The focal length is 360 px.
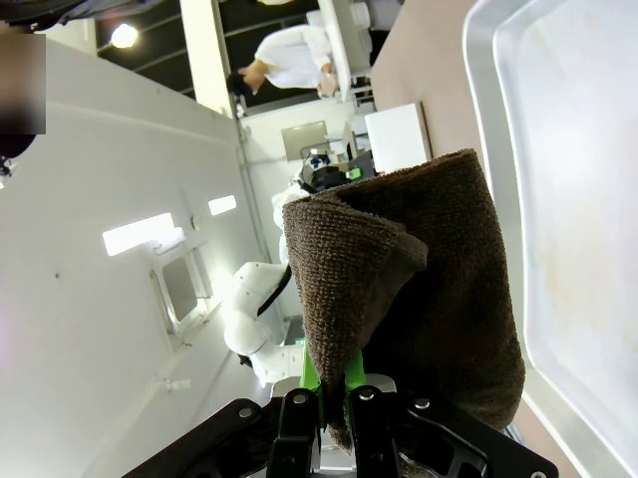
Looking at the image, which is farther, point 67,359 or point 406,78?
point 67,359

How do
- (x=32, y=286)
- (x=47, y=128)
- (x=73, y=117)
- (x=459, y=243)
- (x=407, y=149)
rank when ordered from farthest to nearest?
(x=73, y=117) → (x=47, y=128) → (x=32, y=286) → (x=407, y=149) → (x=459, y=243)

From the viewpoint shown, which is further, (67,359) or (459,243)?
(67,359)

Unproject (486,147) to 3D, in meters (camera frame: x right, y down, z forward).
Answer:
(0.157, -0.092, 0.307)

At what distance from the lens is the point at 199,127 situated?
14.959 feet

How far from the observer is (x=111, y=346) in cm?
201.8

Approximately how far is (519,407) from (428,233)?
36.9 cm

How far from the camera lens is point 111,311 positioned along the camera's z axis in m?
2.122

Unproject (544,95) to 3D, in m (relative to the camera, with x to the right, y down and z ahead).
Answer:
(0.171, -0.115, 0.222)

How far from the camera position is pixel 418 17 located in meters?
0.445

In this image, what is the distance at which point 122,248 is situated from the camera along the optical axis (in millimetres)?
2419

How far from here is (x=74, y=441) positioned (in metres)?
1.420

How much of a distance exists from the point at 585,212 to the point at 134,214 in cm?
299.7

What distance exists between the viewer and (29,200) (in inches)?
61.09

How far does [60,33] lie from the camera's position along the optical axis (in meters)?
3.531

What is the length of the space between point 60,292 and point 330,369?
2.169 meters

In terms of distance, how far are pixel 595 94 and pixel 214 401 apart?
3.513 meters

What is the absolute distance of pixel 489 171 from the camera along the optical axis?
0.311 metres

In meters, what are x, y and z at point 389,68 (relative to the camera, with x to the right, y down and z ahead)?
(0.156, -0.396, 0.732)

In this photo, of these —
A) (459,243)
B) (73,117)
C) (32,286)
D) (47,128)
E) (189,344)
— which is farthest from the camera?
(189,344)

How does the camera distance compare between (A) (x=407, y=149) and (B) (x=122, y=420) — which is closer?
(A) (x=407, y=149)

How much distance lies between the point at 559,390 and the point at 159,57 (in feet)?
22.886

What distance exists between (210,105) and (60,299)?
4785 millimetres
